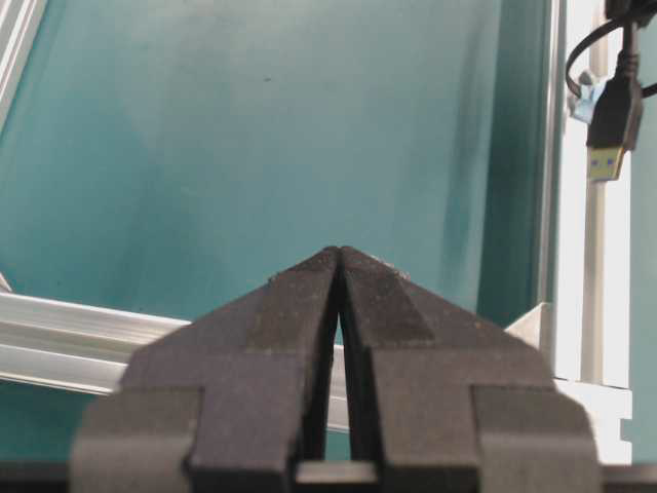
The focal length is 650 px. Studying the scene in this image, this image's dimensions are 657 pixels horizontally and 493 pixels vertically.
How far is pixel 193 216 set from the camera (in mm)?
279

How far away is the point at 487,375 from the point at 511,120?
24.9cm

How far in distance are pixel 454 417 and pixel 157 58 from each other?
26.9cm

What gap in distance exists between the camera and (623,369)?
24.0cm

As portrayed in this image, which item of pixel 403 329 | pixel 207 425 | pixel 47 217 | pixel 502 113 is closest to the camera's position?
pixel 207 425

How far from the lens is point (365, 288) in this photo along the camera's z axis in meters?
0.112

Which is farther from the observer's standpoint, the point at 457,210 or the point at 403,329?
the point at 457,210

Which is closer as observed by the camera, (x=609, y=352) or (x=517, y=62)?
(x=609, y=352)

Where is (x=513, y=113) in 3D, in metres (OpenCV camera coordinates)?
(0.091, -0.060, 0.303)

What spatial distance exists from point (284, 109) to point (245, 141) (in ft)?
0.078

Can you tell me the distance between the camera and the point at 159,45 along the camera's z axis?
11.95 inches

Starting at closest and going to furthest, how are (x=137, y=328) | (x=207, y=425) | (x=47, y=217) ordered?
(x=207, y=425), (x=137, y=328), (x=47, y=217)

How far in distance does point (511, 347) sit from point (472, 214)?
21.3 centimetres

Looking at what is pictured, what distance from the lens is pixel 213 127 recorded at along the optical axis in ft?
0.958

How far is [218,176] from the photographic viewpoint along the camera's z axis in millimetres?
285

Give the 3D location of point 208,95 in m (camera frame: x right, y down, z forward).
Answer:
(-0.049, -0.067, 0.297)

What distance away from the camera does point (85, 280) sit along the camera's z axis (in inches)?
10.52

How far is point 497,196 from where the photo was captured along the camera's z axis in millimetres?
290

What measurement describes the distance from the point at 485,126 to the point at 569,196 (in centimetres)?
5.5

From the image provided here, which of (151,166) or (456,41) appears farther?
(456,41)

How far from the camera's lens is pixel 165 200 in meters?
0.280

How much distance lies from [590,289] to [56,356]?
203 mm

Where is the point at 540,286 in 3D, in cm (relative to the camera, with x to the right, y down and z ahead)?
(9.1, 1.8, 26.6)
